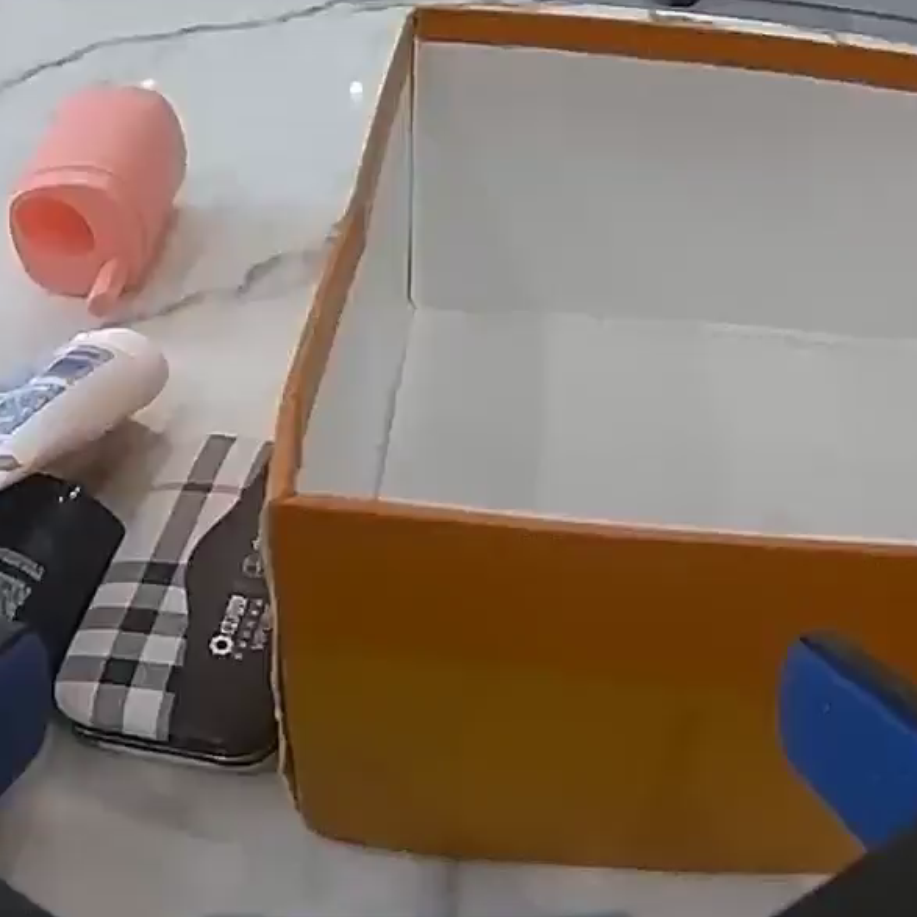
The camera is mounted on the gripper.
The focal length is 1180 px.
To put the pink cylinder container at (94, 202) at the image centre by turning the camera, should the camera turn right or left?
left
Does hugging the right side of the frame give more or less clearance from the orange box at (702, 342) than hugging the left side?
less
